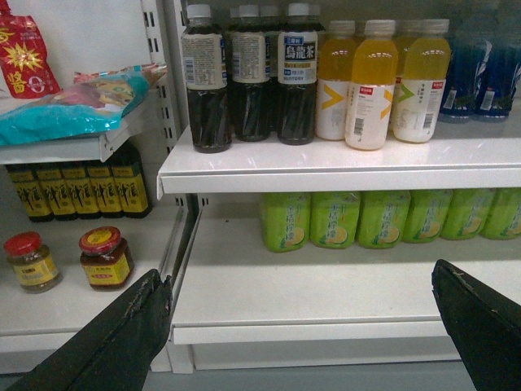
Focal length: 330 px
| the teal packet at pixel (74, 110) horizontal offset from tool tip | 25.6 cm to the left |
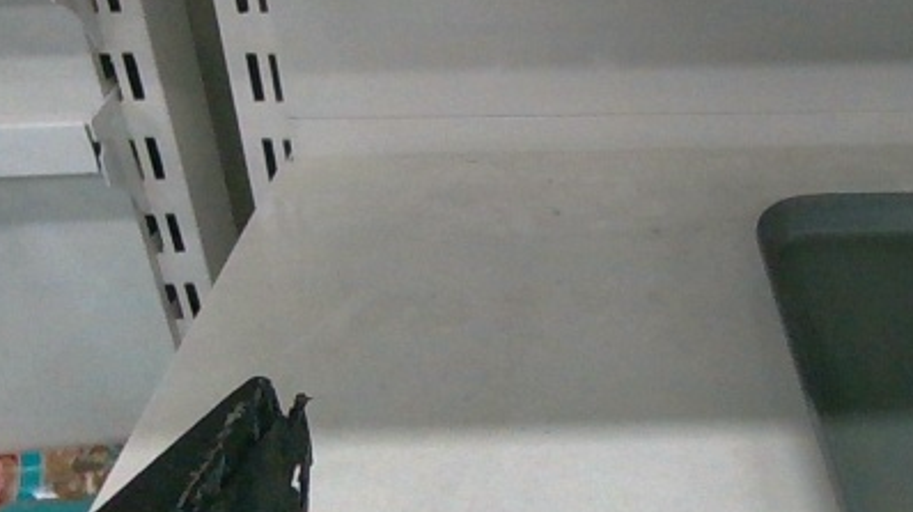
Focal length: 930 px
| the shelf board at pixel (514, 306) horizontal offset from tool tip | 3.2 cm to the left |
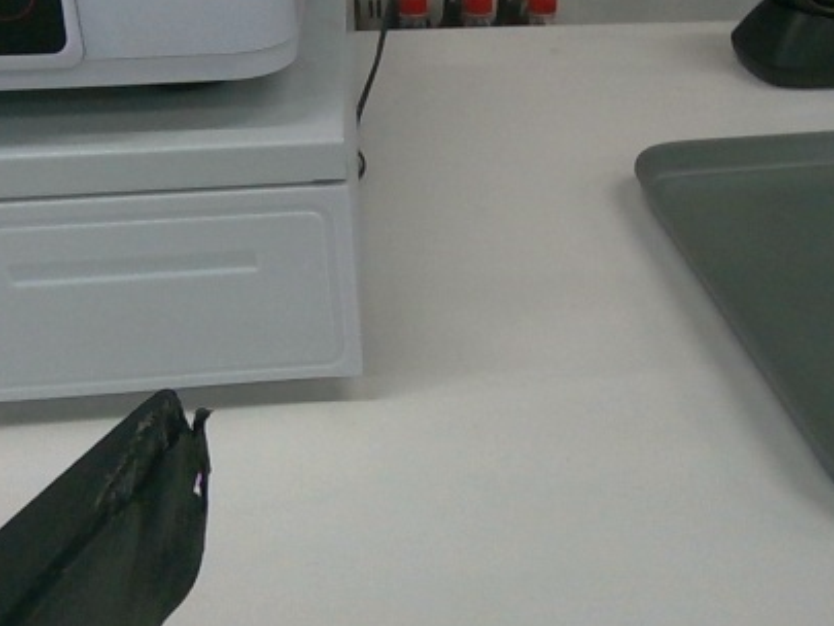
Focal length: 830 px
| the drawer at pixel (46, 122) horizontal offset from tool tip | 13.8 cm to the left |
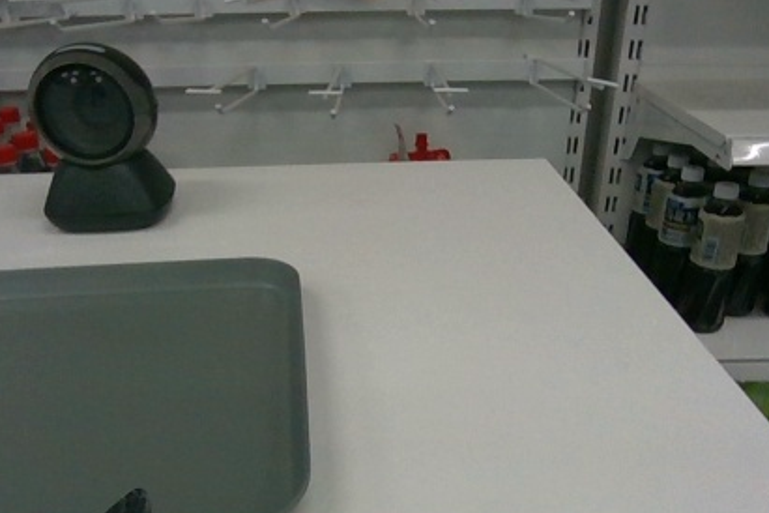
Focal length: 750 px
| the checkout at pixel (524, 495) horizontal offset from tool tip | 4.9 cm to the right |
